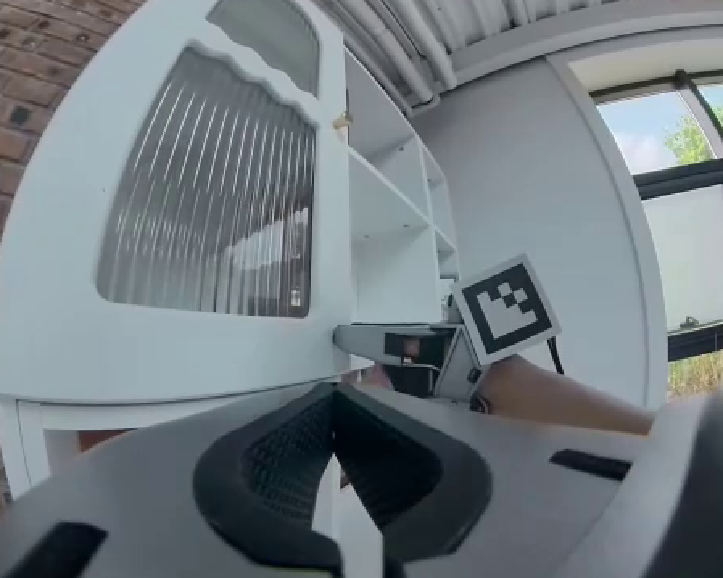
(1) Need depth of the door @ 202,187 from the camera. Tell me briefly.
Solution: Roughly 155 millimetres.
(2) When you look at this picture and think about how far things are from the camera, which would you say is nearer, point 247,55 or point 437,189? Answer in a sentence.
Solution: It looks like point 247,55 is nearer.
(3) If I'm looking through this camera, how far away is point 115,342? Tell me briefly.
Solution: 101 millimetres.
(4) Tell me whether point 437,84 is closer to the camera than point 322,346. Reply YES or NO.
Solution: NO
